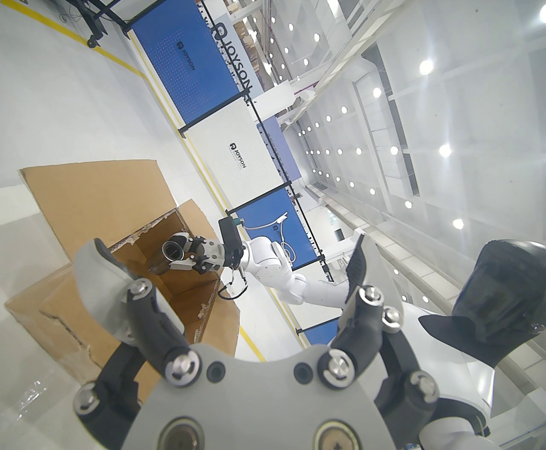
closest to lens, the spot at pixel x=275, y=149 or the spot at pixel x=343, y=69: spot at pixel x=275, y=149
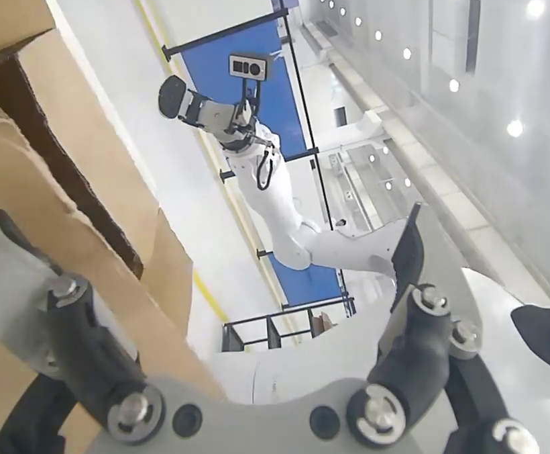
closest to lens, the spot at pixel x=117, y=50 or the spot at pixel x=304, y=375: spot at pixel x=304, y=375
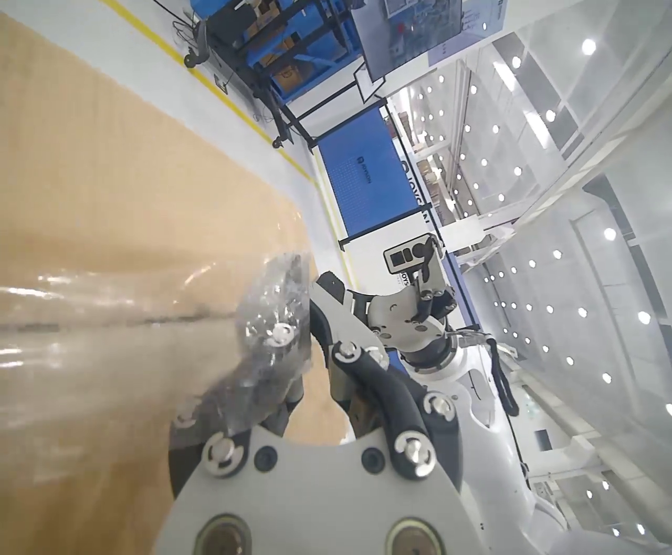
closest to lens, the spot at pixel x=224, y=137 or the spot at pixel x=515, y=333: spot at pixel x=224, y=137
